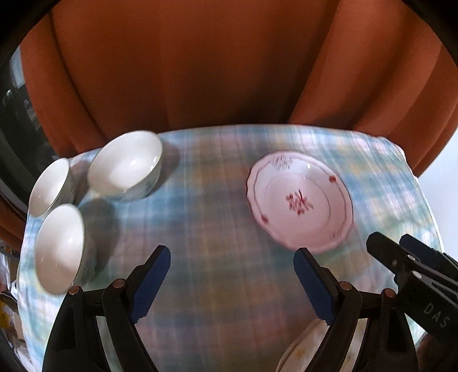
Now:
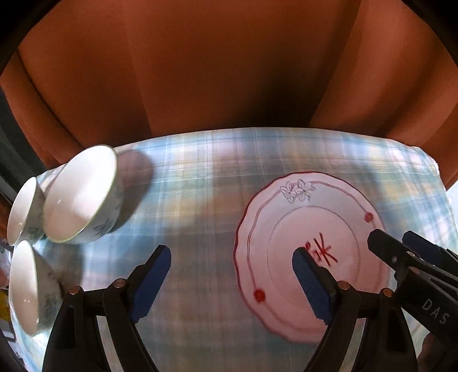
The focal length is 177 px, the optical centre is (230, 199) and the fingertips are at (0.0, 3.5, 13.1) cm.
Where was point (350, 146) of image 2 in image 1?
[320, 137]
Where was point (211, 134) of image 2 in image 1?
[218, 129]
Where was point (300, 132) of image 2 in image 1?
[281, 128]
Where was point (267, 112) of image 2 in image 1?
[257, 112]
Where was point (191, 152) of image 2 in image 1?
[204, 141]
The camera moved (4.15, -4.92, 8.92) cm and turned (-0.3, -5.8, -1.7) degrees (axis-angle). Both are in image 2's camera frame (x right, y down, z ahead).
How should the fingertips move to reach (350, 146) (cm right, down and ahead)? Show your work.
Match in image 1: (320, 137)
Lens distortion: too large to triangulate
Depth by eye ~ 24.3 cm
Right of the camera ~ 20.7 cm
Down from the camera ~ -9.2 cm
Offset = (right, down, depth) - fingertips = (20.7, -9.2, 24.3) - (0.0, 3.5, 13.1) = (20.7, -12.7, 11.2) cm
If I closed now, would that point be between the fingertips? no
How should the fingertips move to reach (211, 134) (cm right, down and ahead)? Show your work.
Match in image 1: (218, 129)
Lens distortion: small
Corrected for the turn = (218, 129) rotated by (0.3, 5.8, 1.7) degrees = (238, 128)
Disparity in x = 238 - 211 = 27 px
Pixels from centre = 238 - 230 = 8 px
Depth = (focal length * move right - pixels from centre * move ahead) / disparity = (177 * 4.15 - 8 * 8.92) / 27 = (734.55 - 71.36) / 27 = 663.19 / 27 = 24.6 cm
Right of the camera ~ -2.8 cm
Down from the camera ~ -9.6 cm
Offset = (right, down, depth) - fingertips = (-2.8, -9.6, 24.6) - (0.0, 3.5, 13.1) = (-2.8, -13.1, 11.5) cm
If I closed now, would that point be between the fingertips? no
